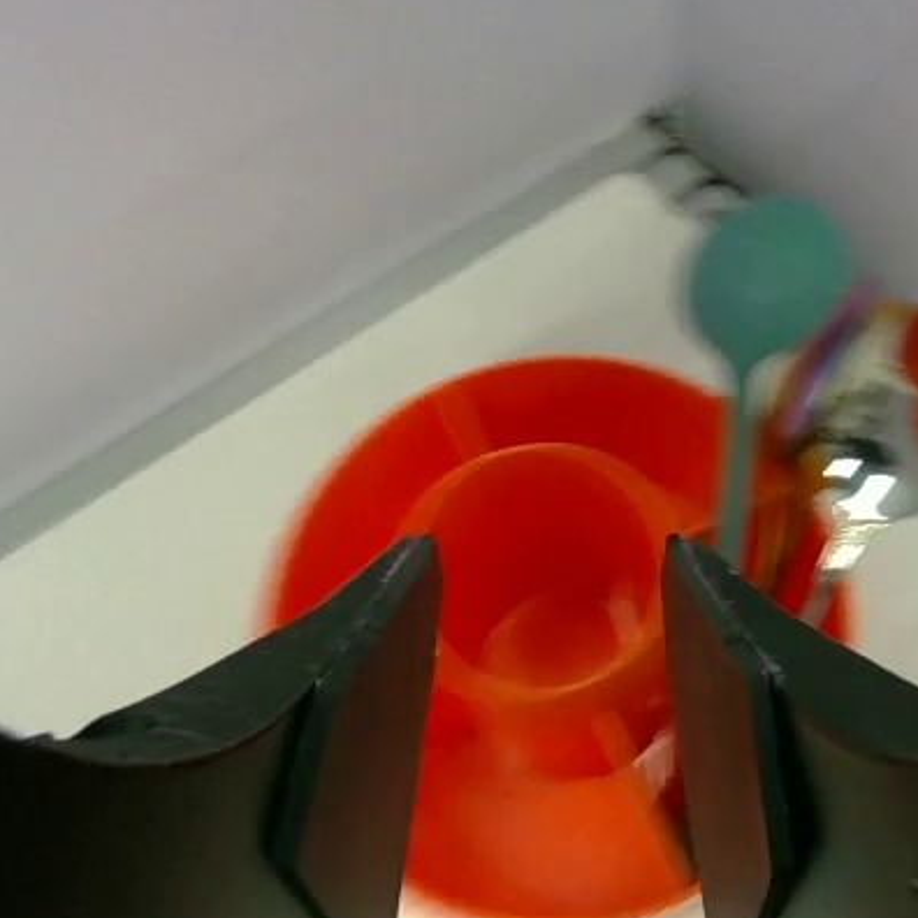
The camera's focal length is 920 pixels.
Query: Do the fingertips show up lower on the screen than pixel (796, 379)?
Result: Yes
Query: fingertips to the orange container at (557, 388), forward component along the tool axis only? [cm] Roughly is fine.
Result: Around 10 cm
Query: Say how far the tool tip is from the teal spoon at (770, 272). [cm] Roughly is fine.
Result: Around 11 cm
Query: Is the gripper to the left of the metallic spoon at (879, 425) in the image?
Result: Yes
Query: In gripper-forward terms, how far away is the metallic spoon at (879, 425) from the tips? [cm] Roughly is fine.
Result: Around 5 cm
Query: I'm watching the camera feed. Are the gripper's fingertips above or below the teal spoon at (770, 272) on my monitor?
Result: Below
